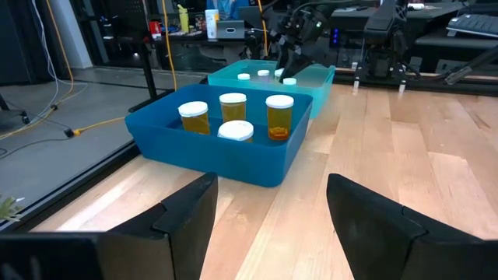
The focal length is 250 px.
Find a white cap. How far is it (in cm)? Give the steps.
Pixel: (236, 129)
Edge pixels: (219, 130), (253, 130)
Size in pixels = 253 - 219 = 34 px
Real size: about 4.4 cm
Depth = focal length * real size / size in pixels = 250 * 4.4 / 34 = 32.4 cm
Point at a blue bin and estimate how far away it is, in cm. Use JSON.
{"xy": [253, 162], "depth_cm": 31.1}
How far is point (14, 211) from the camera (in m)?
0.17
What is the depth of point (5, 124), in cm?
241.7
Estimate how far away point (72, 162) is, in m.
1.81
